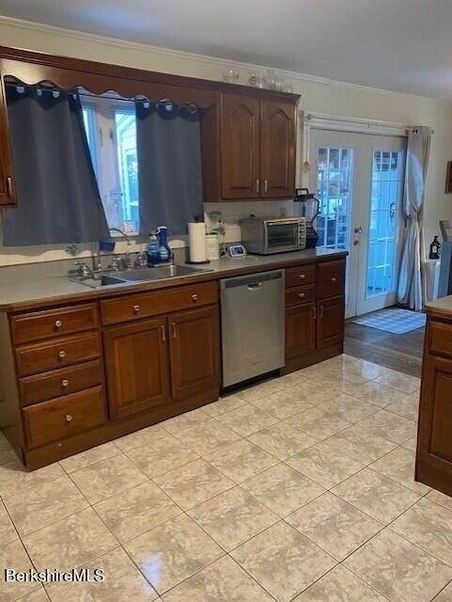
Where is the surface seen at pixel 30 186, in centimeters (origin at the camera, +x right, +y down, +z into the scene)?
(-118, -69, 278)

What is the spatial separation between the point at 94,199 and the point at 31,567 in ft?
6.99

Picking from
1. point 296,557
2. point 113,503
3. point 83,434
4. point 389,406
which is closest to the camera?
point 296,557

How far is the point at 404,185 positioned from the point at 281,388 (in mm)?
3233

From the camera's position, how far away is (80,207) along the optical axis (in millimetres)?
2969

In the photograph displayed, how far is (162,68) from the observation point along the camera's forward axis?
3301 mm

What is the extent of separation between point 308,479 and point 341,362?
170cm

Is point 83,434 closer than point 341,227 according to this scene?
Yes

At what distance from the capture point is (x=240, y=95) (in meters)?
3.36

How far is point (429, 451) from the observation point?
86.9 inches

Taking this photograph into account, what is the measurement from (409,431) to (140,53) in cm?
307

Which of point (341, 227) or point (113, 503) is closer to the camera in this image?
point (113, 503)

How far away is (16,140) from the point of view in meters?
2.70

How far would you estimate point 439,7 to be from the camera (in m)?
2.64

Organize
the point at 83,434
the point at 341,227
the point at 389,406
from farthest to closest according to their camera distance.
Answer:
the point at 341,227 > the point at 389,406 > the point at 83,434

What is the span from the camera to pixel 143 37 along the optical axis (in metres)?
3.03

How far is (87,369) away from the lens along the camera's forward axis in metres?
2.58

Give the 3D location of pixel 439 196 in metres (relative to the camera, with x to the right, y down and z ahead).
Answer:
(2.69, -1.32, 5.79)

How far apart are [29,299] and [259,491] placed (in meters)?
1.49

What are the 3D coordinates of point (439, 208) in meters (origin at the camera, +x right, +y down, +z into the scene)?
(2.72, -1.18, 5.85)

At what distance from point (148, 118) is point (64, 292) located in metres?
1.47

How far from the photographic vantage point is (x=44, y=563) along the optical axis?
72.4 inches

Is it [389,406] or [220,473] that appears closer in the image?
[220,473]
